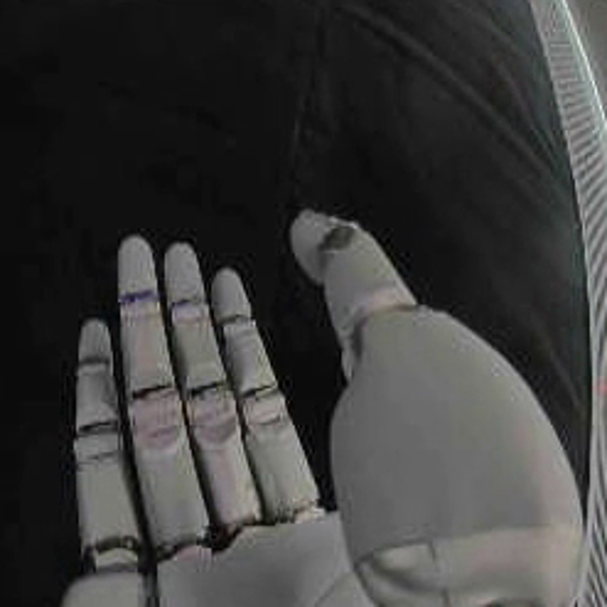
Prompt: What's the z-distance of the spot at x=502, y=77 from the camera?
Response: That's 46.8 in.

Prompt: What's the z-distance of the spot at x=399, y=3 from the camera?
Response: That's 38.6 in.

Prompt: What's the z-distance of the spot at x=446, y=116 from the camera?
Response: That's 37.6 in.

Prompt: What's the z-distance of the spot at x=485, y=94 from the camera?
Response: That's 42.8 in.

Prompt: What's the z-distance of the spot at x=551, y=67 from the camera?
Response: That's 59.2 in.

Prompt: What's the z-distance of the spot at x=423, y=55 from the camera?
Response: That's 38.3 in.

